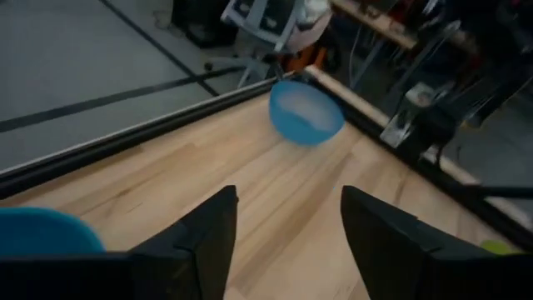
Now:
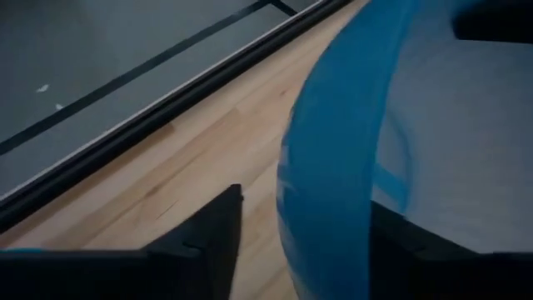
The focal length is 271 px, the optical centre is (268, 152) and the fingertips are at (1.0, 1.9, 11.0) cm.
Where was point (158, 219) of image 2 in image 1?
[129, 212]
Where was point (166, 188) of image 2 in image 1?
[136, 191]
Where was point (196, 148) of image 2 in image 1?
[161, 166]
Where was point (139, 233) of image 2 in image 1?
[111, 221]
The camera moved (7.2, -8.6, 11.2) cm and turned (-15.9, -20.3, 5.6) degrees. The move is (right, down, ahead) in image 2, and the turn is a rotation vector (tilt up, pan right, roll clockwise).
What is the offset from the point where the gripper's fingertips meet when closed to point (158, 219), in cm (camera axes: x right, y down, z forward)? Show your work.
Same point in image 1: (129, 212)
Lens distortion: small
Without the rotation = (129, 212) rotated by (15.9, 20.3, -5.6) degrees = (240, 140)
Disparity in x = 240 - 158 = 82 px
Pixels from centre = 240 - 268 = -28 px
Depth = (focal length * move right - pixels from centre * move ahead) / disparity = (271 * 7.2 - (-28) * 11.2) / 82 = (1951.2 - (-313.6)) / 82 = 2264.8 / 82 = 27.6 cm
Right of the camera = (x - centre x) * depth / focal length = (158 - 268) * 27.6 / 271 = -11.2 cm
Down from the camera = (y - centre y) * depth / focal length = (219 - 152) * 27.6 / 271 = 6.8 cm
From the fingertips = (right, down, depth) - fingertips = (-11.2, 6.8, 27.6) - (1.0, 1.9, 11.0) = (-12.2, 4.9, 16.6) cm
Between the fingers? no
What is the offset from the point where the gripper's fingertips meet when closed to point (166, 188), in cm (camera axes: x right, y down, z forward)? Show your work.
Same point in image 1: (136, 191)
Lens distortion: small
Without the rotation = (136, 191) rotated by (15.9, 20.3, -5.6) degrees = (242, 122)
Disparity in x = 242 - 166 = 76 px
Pixels from centre = 242 - 268 = -26 px
Depth = (focal length * move right - pixels from centre * move ahead) / disparity = (271 * 7.2 - (-26) * 11.2) / 76 = (1951.2 - (-291.2)) / 76 = 2242.4 / 76 = 29.5 cm
Right of the camera = (x - centre x) * depth / focal length = (166 - 268) * 29.5 / 271 = -11.1 cm
Down from the camera = (y - centre y) * depth / focal length = (188 - 152) * 29.5 / 271 = 3.9 cm
From the fingertips = (right, down, depth) - fingertips = (-11.1, 3.9, 29.5) - (1.0, 1.9, 11.0) = (-12.1, 2.0, 18.5) cm
Between the fingers? no
